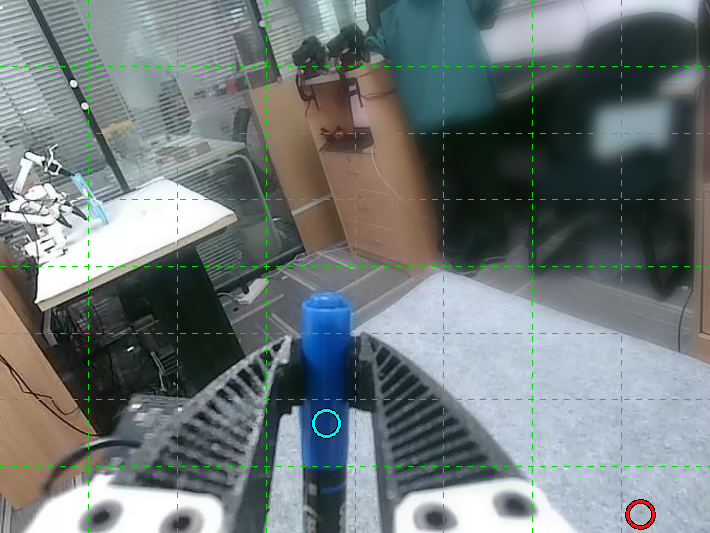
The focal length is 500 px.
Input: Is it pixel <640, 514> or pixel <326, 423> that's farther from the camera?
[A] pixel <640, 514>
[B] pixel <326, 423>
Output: [A]
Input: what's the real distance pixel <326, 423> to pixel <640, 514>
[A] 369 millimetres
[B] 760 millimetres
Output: [A]
